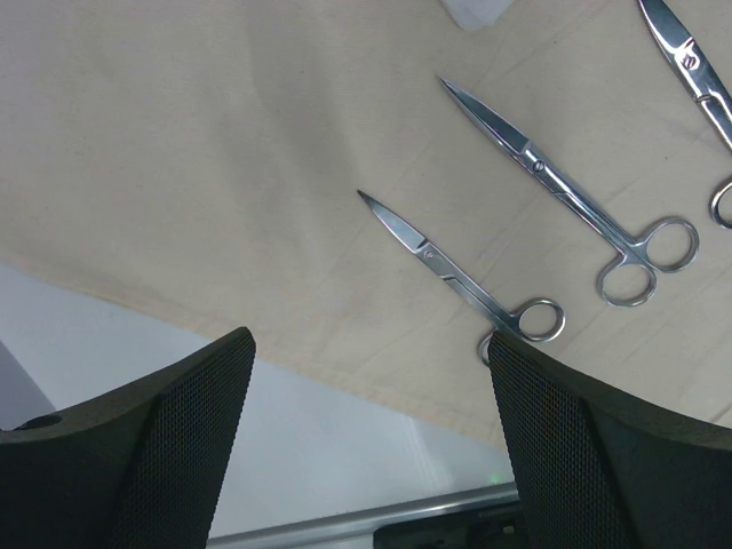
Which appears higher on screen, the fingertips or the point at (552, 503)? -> the fingertips
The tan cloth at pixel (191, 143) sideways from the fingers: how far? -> left 8.2 cm
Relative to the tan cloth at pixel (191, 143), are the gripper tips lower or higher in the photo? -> lower
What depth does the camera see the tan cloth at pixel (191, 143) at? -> 20.0 cm
